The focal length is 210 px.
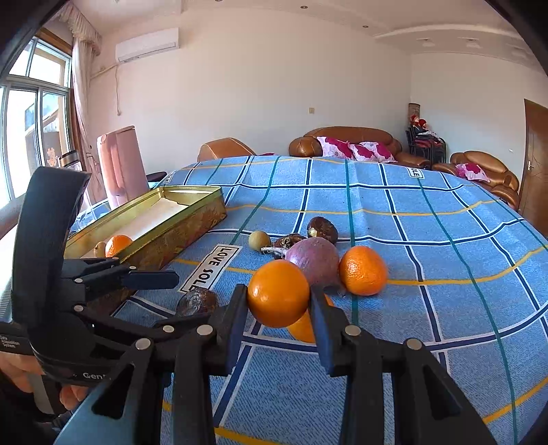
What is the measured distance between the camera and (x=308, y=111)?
256.4cm

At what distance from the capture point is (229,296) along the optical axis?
19.5 cm

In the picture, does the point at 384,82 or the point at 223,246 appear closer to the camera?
the point at 223,246

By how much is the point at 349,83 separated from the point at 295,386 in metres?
3.648

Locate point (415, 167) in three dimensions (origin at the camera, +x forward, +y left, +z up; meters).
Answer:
(2.457, -2.015, 0.988)

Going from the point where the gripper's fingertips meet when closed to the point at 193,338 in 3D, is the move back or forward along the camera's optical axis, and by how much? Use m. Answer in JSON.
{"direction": "back", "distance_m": 0.059}

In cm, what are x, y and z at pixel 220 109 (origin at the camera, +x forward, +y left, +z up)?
(216.2, 68.5, 153.0)

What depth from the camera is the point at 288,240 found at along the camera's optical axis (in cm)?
22.4

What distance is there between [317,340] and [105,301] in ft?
0.719

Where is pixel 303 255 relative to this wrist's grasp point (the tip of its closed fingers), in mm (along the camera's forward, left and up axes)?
(44, -22, 20)

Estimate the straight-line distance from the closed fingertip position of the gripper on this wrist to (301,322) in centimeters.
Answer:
2.8

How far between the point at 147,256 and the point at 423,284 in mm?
311

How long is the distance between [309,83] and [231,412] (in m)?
3.225

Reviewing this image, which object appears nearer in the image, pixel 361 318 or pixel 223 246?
pixel 361 318

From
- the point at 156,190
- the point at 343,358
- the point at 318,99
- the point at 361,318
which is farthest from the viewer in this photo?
the point at 318,99

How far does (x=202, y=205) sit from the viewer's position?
0.981 feet

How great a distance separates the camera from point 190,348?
64 mm

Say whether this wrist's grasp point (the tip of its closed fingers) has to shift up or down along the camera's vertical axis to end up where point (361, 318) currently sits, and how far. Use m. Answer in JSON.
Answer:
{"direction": "down", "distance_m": 0.032}

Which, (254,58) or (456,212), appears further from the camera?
(254,58)

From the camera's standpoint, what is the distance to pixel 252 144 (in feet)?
8.306

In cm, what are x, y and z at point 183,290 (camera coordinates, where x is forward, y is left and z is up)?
(20.2, 9.8, -5.8)

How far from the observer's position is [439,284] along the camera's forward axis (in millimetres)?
169

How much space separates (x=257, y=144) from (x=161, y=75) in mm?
1590

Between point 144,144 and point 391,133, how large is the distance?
4022 mm

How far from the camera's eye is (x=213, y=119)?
2.193 m

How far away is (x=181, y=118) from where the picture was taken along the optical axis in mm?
2032

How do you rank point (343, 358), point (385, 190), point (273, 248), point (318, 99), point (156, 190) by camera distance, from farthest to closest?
point (318, 99), point (156, 190), point (385, 190), point (273, 248), point (343, 358)
